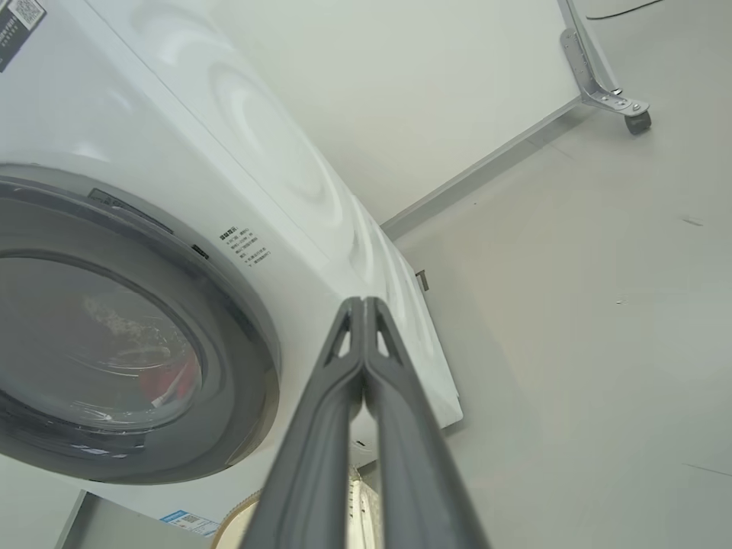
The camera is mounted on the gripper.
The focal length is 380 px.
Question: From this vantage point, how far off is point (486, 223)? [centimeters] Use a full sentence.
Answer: Seen from the camera, point (486, 223) lies at a depth of 95.9 cm.

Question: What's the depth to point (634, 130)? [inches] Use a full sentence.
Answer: Point (634, 130) is at a depth of 33.1 in.

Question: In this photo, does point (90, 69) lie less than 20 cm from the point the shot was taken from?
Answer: no

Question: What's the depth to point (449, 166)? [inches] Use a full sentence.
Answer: From where the picture was taken, point (449, 166) is about 39.3 in away.

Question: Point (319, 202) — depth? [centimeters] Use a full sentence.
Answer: From the viewpoint of this photo, point (319, 202) is 55.8 cm away.

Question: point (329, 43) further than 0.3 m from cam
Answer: yes

